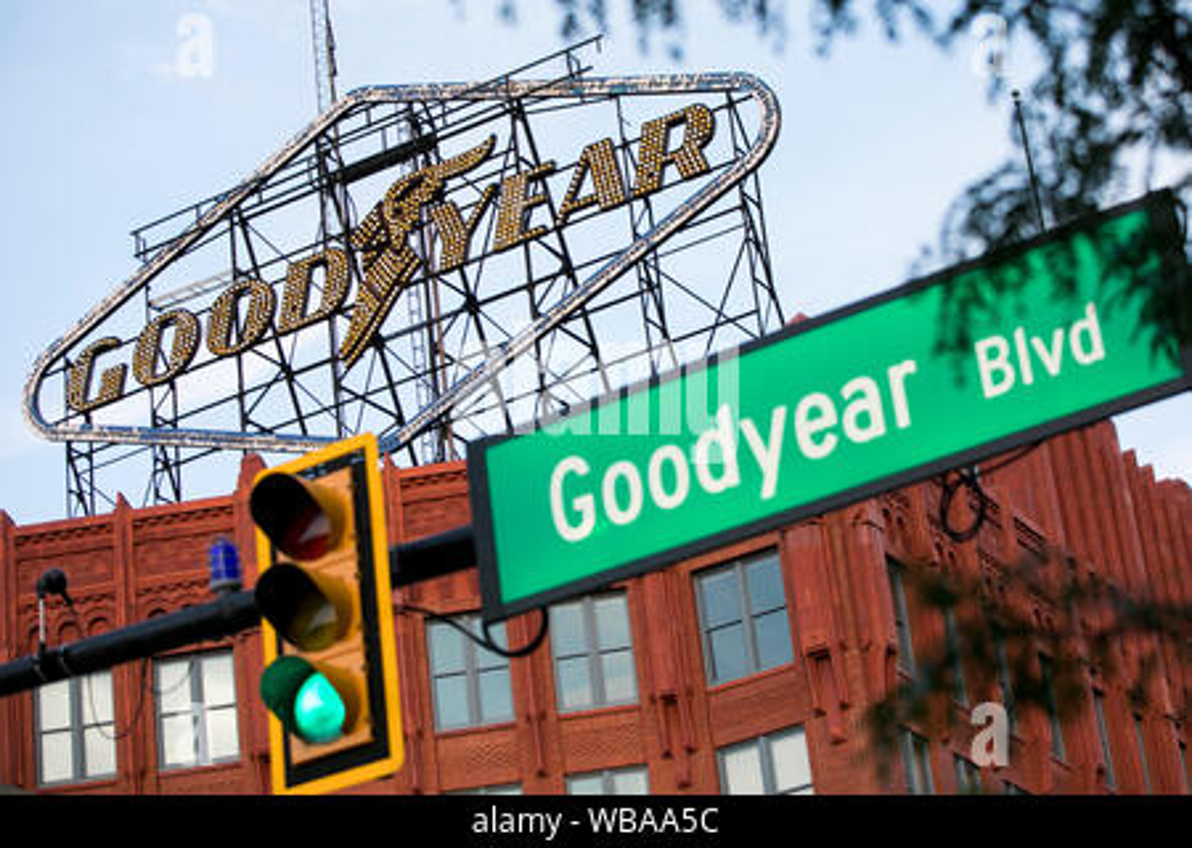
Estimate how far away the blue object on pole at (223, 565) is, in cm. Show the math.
Edge pixels: (221, 537), (226, 592)
Physical size ≈ 24.3 cm
Size in pixels = √((226 − 221)² + (592 − 537)²) = 55 px
Focal length ≈ 2320 px
Distance = focal length × physical size ÷ size in pixels = 2320 × 24.3 ÷ 55 = 1025.0 cm
